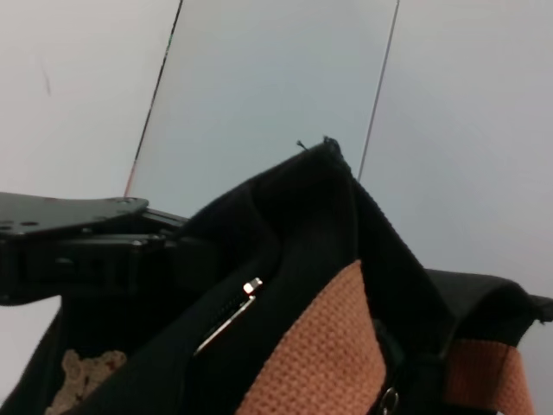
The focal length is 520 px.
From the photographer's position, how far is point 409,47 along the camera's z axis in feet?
1.875

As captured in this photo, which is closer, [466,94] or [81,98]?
[466,94]

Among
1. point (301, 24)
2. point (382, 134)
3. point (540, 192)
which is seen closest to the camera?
point (540, 192)

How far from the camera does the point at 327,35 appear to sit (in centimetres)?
64.1

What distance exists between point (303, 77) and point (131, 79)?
282 millimetres

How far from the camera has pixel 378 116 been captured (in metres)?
0.571

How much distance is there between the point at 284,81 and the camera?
658 millimetres

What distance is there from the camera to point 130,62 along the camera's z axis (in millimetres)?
773

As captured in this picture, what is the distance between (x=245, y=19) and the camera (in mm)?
725

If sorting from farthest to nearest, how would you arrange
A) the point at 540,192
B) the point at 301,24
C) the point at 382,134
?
the point at 301,24
the point at 382,134
the point at 540,192

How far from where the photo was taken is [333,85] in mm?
617

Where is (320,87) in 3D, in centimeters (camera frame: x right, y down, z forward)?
(4.6, -14.4, 62.6)

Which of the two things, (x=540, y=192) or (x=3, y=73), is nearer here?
(x=540, y=192)

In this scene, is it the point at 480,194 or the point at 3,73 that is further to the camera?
the point at 3,73

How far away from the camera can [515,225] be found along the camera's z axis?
1.500ft

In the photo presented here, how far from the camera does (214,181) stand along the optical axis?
680 millimetres

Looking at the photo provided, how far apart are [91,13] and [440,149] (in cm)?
50.6

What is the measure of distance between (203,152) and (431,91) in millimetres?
309

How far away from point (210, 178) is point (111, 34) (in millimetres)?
260

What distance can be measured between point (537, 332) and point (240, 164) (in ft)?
1.266

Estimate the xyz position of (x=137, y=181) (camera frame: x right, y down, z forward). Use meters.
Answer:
(-0.210, -0.040, 0.762)

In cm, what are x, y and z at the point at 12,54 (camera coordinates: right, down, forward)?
(-33.2, -19.0, 65.0)

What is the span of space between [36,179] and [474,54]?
0.550 m
